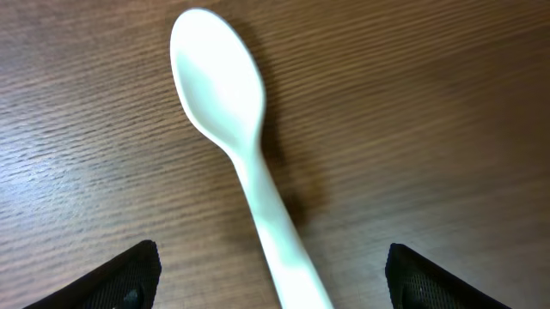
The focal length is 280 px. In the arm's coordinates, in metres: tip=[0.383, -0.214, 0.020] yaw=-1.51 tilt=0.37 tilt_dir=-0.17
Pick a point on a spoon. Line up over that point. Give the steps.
Spoon: at (215, 69)
Spot straight below the gripper: (267, 230)
Gap right in the picture ~ -0.021 m
Gap up in the picture ~ 0.067 m
Picture right, in the arm's axes = (cos(yaw), sin(yaw)) = (cos(-1.51), sin(-1.51)) = (0.061, -0.998)
Picture up, in the arm's axes = (-sin(yaw), cos(yaw)) = (0.998, 0.061)
Move = gap right * picture right + gap up * picture up = -0.021 * (0.061, -0.998) + 0.067 * (0.998, 0.061) = (0.066, 0.025) m
Goal = tip + move = (0.383, -0.214) + (0.066, 0.025) = (0.449, -0.189) m
Distance to move = sqrt(0.066**2 + 0.025**2) = 0.071 m
Already lined up (within 0.02 m)? 0.071 >= 0.02, so no
